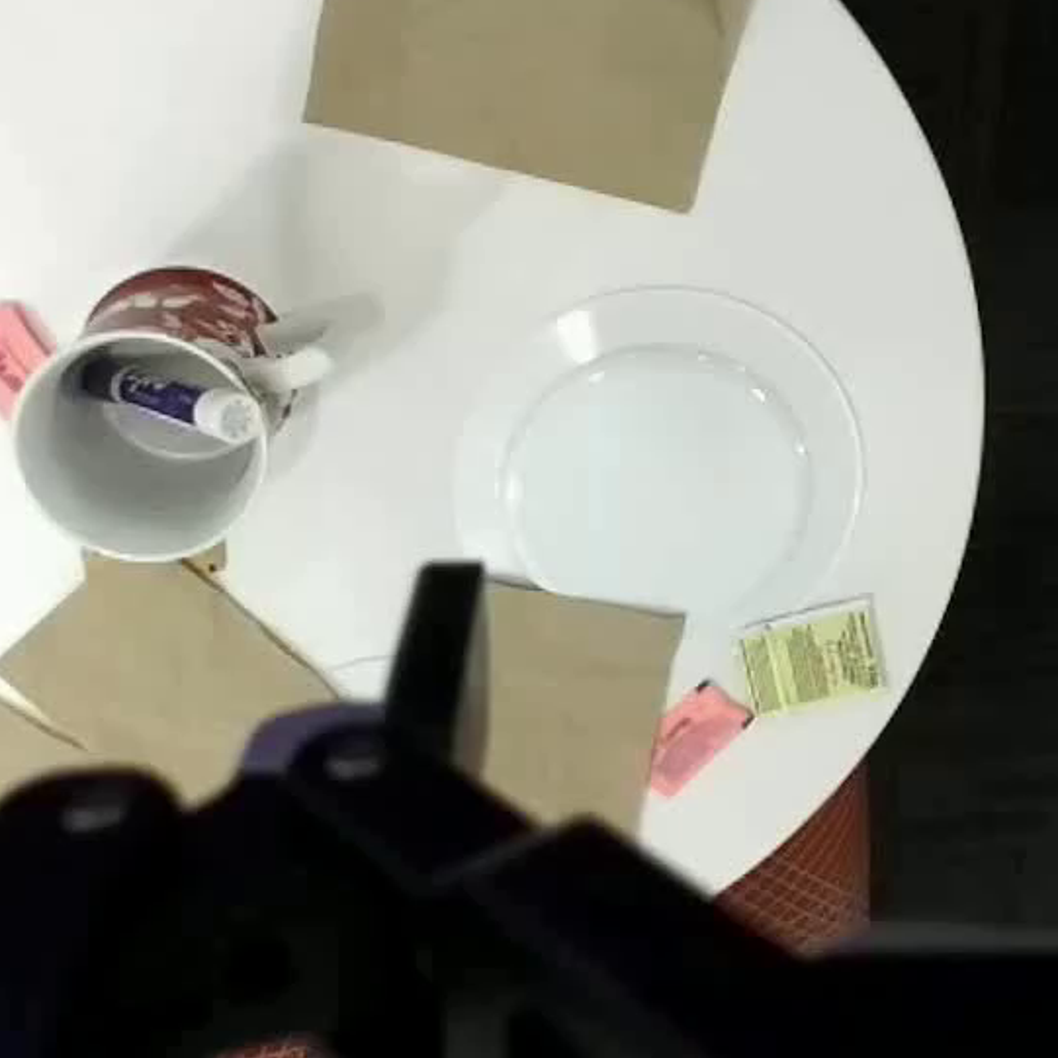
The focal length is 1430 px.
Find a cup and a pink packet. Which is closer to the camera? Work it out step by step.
Cup: at (141, 484), depth ≈ 59.0 cm
Pink packet: at (706, 718), depth ≈ 72.8 cm
Compare the depths: 59.0 < 72.8
Answer: cup
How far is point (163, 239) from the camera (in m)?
0.600
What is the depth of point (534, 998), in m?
0.088
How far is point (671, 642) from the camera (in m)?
0.705
